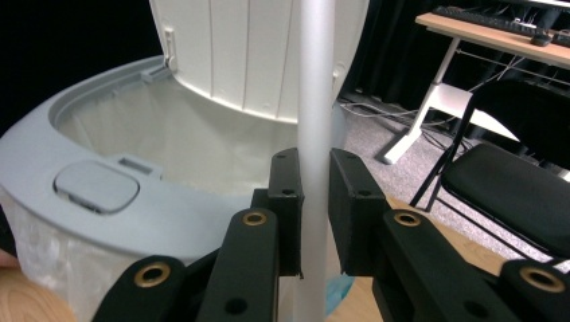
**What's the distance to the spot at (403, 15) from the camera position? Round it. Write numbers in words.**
one hundred eighty-four centimetres

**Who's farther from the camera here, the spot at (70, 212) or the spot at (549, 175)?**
the spot at (549, 175)

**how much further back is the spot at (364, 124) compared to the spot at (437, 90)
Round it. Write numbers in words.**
thirty centimetres

